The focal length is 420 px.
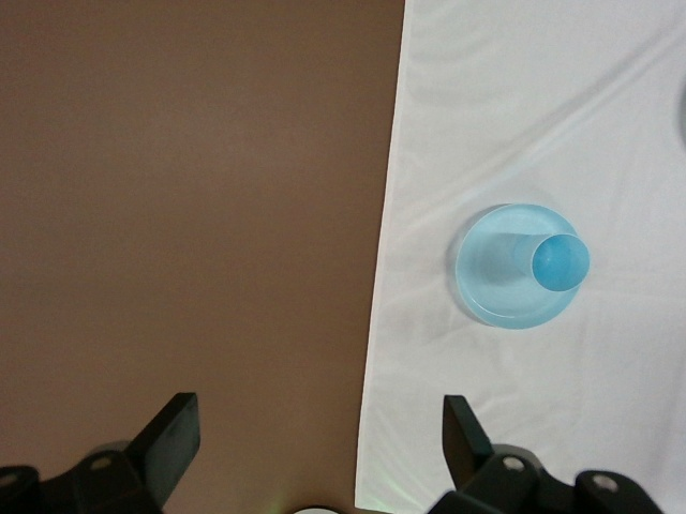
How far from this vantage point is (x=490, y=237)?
600 mm

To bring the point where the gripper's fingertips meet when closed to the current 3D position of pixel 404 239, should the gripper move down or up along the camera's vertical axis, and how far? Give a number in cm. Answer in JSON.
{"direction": "up", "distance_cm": 9.5}

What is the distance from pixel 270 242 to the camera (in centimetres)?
61.3

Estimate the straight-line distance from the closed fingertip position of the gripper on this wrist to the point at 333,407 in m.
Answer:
0.518

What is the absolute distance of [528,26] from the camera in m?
0.557

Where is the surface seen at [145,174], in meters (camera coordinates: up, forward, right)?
(0.128, 0.601, -0.293)

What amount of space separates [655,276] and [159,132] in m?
0.754

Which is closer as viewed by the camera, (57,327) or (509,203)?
(509,203)

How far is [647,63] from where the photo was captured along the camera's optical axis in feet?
1.841

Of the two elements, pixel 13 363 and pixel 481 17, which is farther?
pixel 13 363

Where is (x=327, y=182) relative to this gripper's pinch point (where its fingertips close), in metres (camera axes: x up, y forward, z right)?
(0.176, 0.433, -0.017)

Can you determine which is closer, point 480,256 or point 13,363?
point 480,256

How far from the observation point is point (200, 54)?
0.572 metres

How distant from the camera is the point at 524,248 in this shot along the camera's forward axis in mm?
569

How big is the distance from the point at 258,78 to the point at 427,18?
244mm

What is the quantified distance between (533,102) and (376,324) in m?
0.387

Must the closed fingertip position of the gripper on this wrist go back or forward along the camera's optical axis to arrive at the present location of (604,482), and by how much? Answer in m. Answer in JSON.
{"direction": "back", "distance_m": 0.070}

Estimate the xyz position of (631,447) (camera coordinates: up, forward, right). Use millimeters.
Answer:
(-294, 651, 452)

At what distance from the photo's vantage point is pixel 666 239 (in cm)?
59.9

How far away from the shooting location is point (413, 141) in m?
0.585

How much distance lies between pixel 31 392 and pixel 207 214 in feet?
1.358

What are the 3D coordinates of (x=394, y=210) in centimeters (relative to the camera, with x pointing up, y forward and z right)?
(7.4, 60.0, 7.0)

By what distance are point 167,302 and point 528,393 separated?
57.4cm

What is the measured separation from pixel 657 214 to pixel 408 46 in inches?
16.91

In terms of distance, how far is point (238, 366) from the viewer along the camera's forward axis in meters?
0.646
